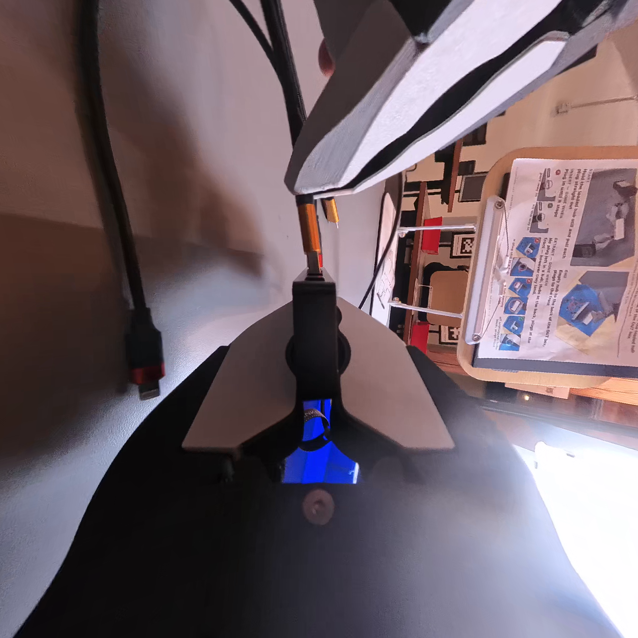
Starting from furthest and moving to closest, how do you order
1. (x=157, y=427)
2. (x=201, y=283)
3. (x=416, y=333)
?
1. (x=416, y=333)
2. (x=201, y=283)
3. (x=157, y=427)

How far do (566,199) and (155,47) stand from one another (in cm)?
48.3

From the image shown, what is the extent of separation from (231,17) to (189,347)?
146 millimetres

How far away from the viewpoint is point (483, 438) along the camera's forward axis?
0.214ft

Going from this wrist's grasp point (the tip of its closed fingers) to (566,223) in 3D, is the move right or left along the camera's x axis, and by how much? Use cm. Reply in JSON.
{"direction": "right", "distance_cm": 34.3}

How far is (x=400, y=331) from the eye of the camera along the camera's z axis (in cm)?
176.3

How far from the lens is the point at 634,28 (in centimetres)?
324.5

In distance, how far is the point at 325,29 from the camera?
74 mm

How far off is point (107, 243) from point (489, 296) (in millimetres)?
453

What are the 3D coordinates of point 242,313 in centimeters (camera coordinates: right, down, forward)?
(-4.2, -0.3, 14.7)

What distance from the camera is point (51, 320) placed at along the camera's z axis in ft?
0.241

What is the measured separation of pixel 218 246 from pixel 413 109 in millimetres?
92

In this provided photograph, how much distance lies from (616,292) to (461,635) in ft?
1.778

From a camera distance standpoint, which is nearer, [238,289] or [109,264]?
[109,264]

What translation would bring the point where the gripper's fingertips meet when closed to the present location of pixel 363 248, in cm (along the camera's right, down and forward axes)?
(5.9, -8.5, 20.7)

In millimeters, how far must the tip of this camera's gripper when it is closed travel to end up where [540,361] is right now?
446

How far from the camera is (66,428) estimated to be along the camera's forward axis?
3.13 inches

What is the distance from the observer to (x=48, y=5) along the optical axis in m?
0.066

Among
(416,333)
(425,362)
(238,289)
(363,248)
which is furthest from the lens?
(416,333)

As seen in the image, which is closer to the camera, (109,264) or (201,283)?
(109,264)

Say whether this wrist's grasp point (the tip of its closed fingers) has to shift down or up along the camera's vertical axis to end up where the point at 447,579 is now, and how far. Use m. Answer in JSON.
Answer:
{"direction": "down", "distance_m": 0.049}

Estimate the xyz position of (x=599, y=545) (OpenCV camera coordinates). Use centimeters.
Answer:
(47.3, 38.2, 45.1)

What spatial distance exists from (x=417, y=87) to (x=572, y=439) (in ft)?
2.208

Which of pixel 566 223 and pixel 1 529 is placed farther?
pixel 566 223

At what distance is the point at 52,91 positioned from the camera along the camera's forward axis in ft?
0.225

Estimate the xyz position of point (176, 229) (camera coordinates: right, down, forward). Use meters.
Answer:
(-0.056, -0.035, 0.105)

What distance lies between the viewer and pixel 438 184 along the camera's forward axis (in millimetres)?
1816
